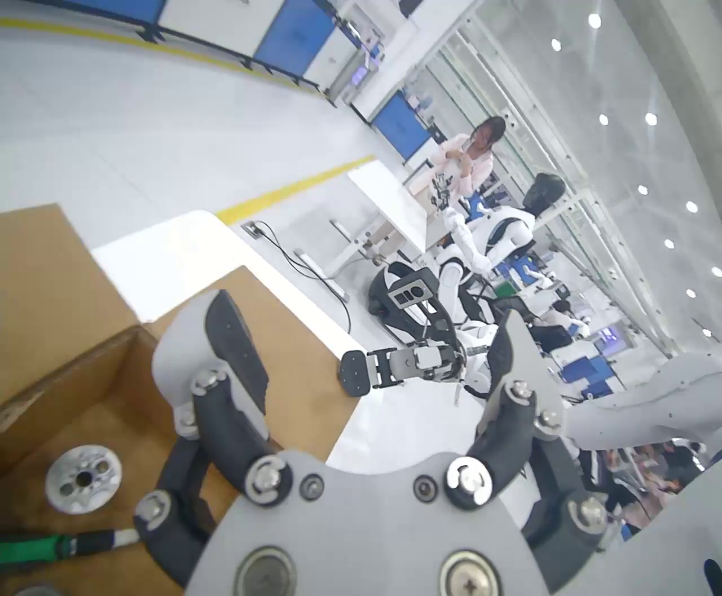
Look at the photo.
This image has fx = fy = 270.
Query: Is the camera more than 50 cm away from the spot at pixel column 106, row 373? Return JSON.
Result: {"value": false}
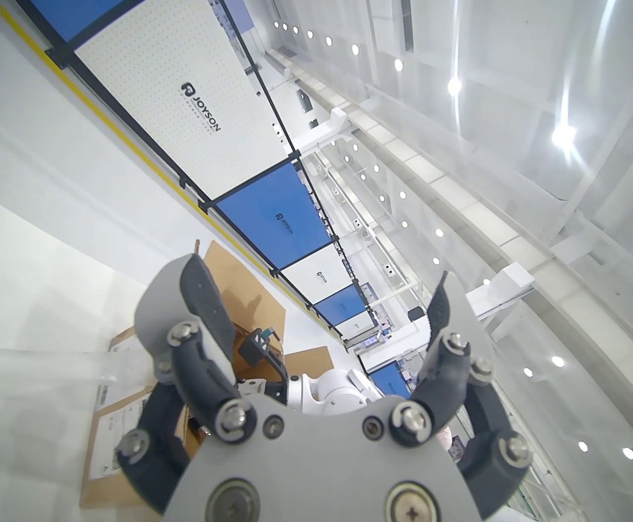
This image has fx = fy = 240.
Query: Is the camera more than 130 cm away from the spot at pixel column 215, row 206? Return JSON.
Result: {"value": true}
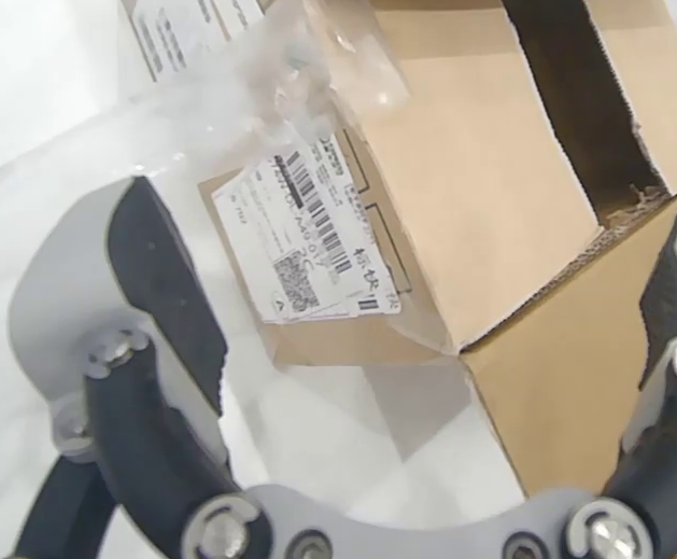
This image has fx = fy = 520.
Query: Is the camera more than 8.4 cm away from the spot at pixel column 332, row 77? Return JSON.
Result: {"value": true}
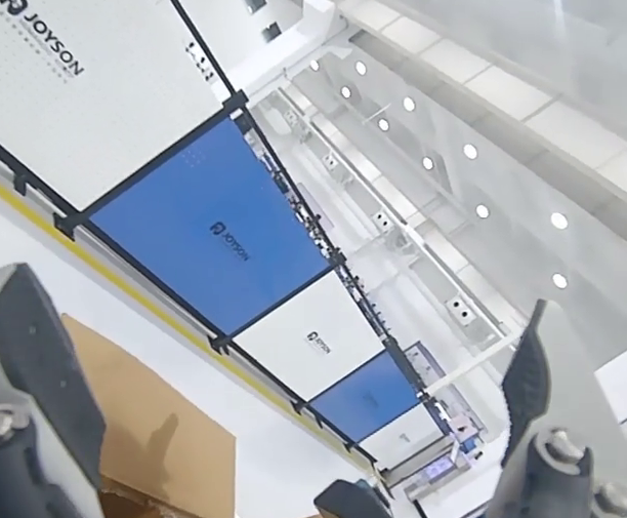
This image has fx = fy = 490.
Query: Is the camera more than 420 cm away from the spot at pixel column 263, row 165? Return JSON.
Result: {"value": false}
